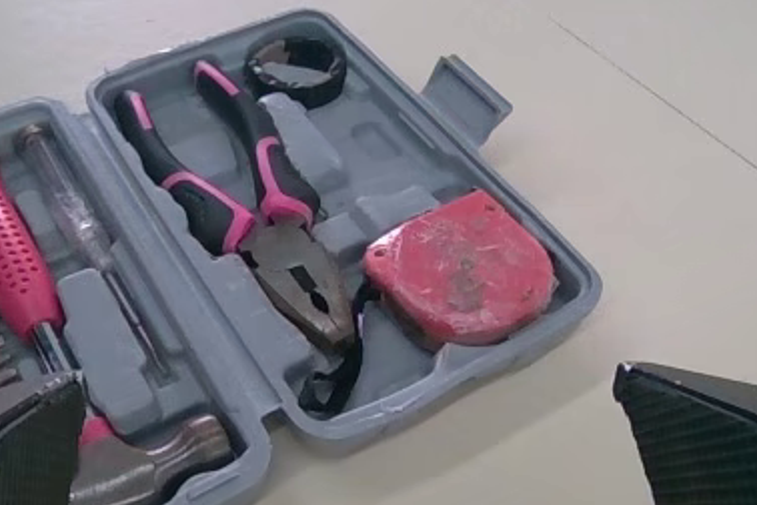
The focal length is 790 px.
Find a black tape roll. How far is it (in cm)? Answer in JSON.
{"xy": [303, 67], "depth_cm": 36.5}
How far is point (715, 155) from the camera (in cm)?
34.1
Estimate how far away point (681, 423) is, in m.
0.09
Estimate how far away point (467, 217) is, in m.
0.29
